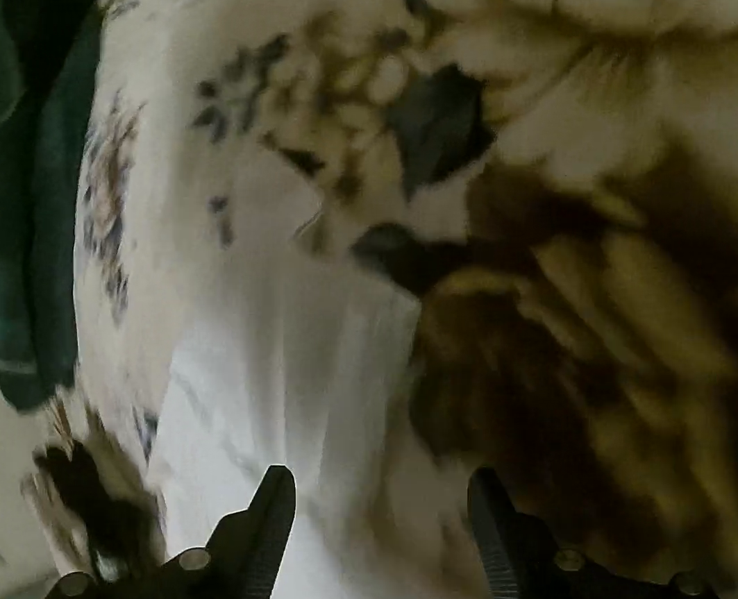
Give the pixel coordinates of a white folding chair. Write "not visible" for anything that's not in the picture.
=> not visible
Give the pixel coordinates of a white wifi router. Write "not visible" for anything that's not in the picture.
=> not visible
